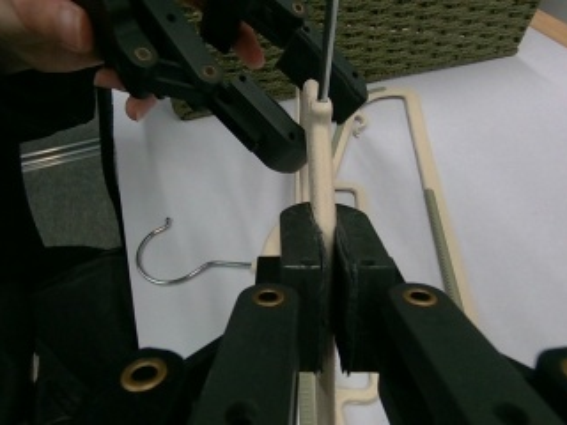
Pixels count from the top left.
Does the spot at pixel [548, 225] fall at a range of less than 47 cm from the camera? yep
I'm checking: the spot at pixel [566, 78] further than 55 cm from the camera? nope
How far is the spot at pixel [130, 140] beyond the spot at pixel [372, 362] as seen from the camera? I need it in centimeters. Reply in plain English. From the viewpoint, the spot at pixel [130, 140] is farther than the spot at pixel [372, 362] by approximately 24.7 cm.
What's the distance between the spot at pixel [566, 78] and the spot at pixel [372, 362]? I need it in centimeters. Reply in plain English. distance from the spot at pixel [566, 78] to the spot at pixel [372, 362] is roughly 44.2 cm
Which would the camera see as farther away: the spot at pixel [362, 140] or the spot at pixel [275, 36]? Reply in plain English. Looking at the spot at pixel [362, 140] and the spot at pixel [275, 36], the one further back is the spot at pixel [362, 140].
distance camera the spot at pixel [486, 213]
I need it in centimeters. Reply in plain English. The estimated depth of the spot at pixel [486, 213] from the camera is 27.4 cm.
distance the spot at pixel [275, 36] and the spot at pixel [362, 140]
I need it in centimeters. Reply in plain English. The Euclidean distance from the spot at pixel [275, 36] to the spot at pixel [362, 140] measures 16.7 cm.
